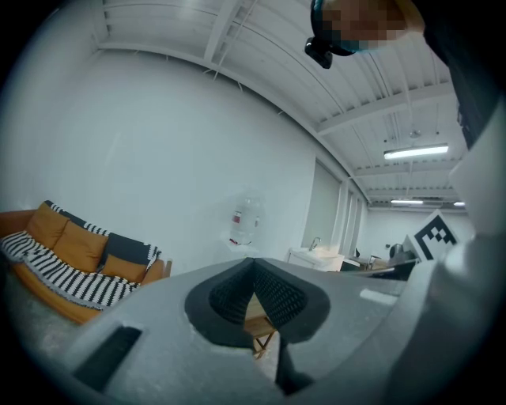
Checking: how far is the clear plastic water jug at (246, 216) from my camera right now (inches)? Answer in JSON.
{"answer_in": 41.9}

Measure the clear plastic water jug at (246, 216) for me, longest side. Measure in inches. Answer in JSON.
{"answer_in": 17.0}

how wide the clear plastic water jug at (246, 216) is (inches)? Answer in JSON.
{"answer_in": 9.8}

